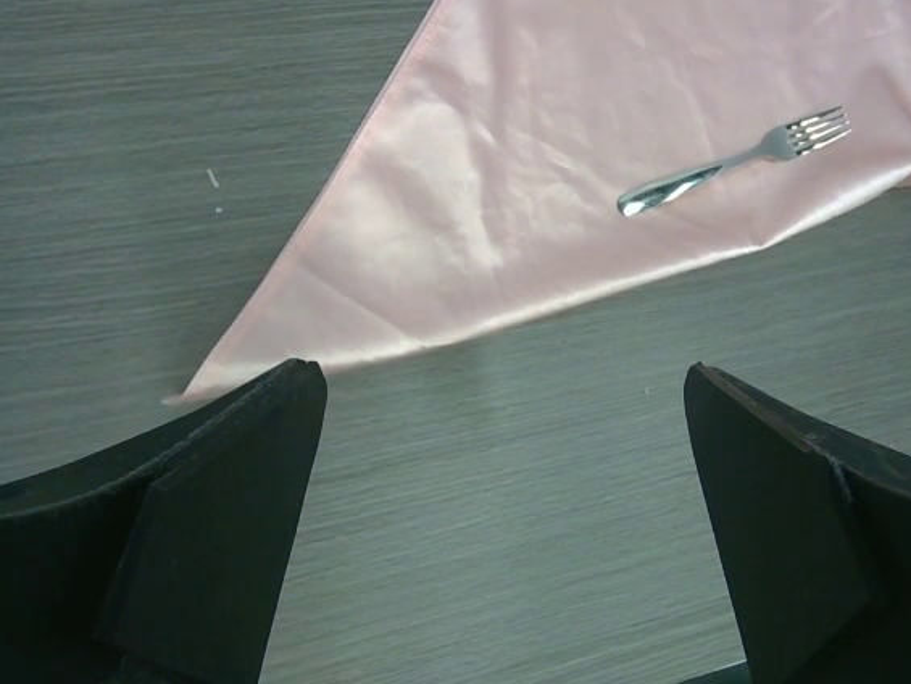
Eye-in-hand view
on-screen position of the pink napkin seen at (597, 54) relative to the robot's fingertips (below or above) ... above
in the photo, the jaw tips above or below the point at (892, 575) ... above
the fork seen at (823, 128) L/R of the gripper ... right
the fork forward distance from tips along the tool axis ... 27 cm
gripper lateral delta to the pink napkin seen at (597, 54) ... right: 6 cm
